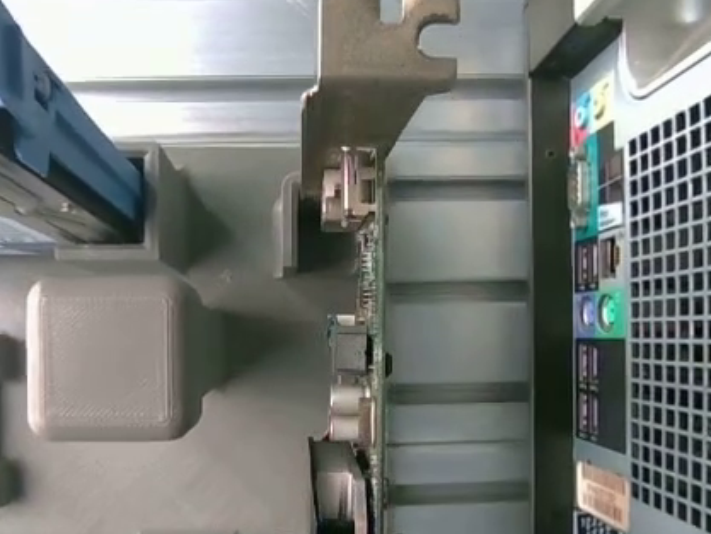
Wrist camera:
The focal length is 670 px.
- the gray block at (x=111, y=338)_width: 0.030 m.
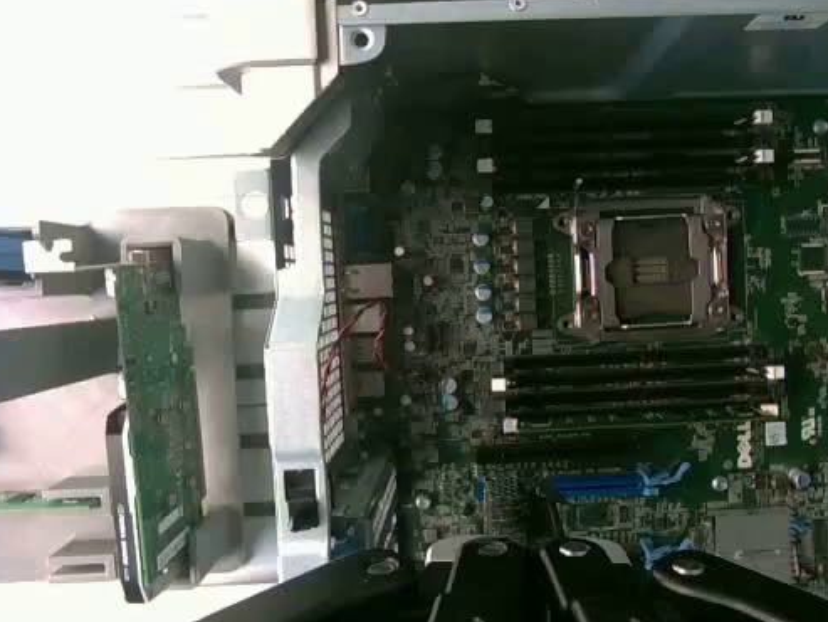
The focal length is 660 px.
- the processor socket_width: 0.083 m.
